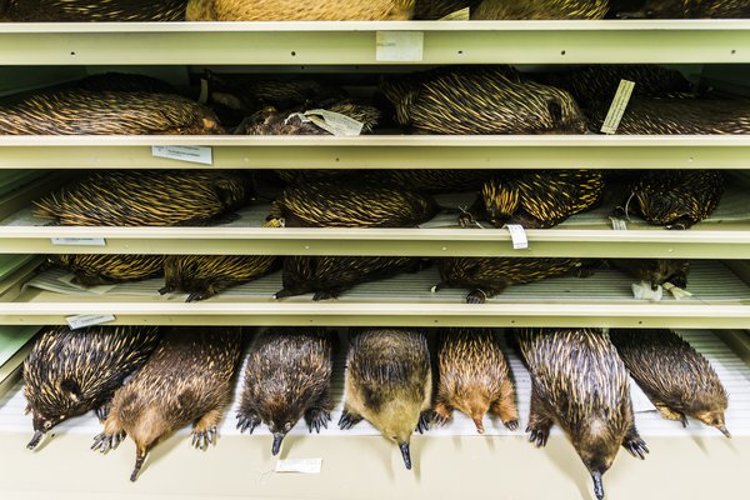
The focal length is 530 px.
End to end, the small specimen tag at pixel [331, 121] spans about 12 centimetres.
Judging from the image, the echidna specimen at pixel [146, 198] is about 39 centimetres long.
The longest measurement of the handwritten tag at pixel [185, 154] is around 9 centimetres.
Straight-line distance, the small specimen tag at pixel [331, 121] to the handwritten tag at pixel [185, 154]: 23 centimetres.
